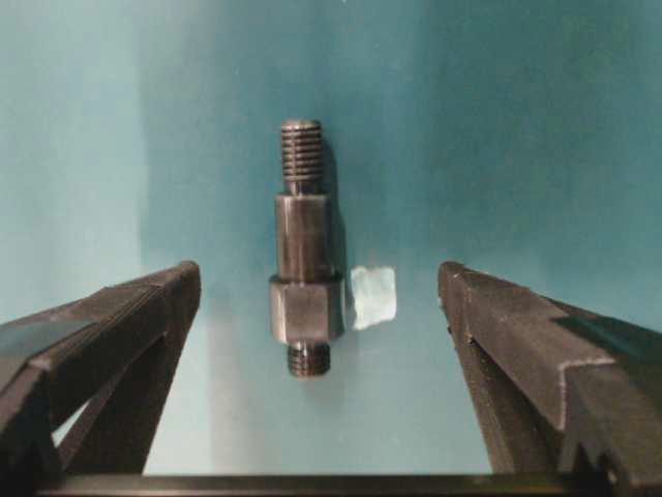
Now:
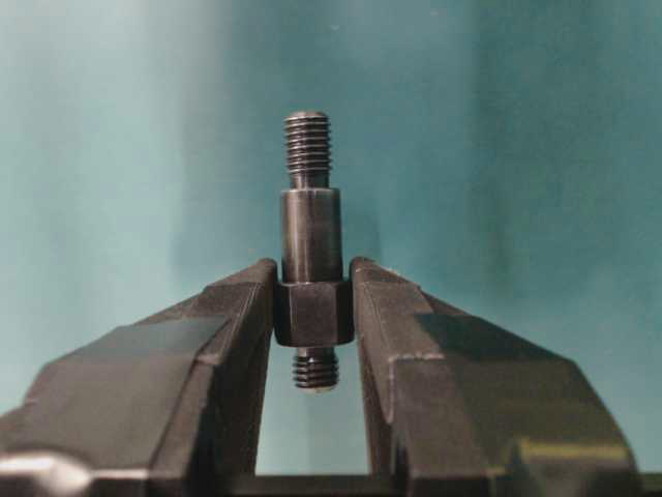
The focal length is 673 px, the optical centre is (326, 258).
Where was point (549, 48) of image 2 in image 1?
[573, 26]
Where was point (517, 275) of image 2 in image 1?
[515, 267]
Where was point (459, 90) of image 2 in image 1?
[471, 68]
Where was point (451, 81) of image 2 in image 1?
[463, 57]
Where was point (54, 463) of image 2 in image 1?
out of view
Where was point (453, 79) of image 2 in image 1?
[466, 54]
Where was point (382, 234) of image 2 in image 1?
[377, 219]
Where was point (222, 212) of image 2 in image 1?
[205, 188]
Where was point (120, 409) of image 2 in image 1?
out of view
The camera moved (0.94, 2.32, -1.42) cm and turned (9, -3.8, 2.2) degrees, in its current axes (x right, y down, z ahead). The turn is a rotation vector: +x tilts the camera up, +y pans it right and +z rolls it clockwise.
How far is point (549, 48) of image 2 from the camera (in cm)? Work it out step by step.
Match in image 1: (573, 26)
Lens distortion: small
With the camera's turn undone = (573, 26) rotated by (-9, 3.8, -2.2) degrees = (606, 125)
Disparity in y = 125 - 48 = 77 px
Pixels from centre = 125 - 258 = -133 px
Depth = (focal length * move down - pixels from centre * move ahead) / disparity = (673 * 2.32 - (-133) * (-1.42)) / 77 = (1561.36 - 188.86) / 77 = 1372.5 / 77 = 17.8 cm
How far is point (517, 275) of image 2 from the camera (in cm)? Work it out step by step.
Match in image 1: (515, 267)
Lens distortion: small
With the camera's turn undone = (515, 267) rotated by (-9, 3.8, -2.2) degrees = (570, 367)
Disparity in y = 367 - 275 = 92 px
Pixels from centre = 367 - 258 = 109 px
Depth = (focal length * move down - pixels from centre * move ahead) / disparity = (673 * 2.32 - 109 * (-1.42)) / 92 = (1561.36 - (-154.78)) / 92 = 1716.14 / 92 = 18.7 cm
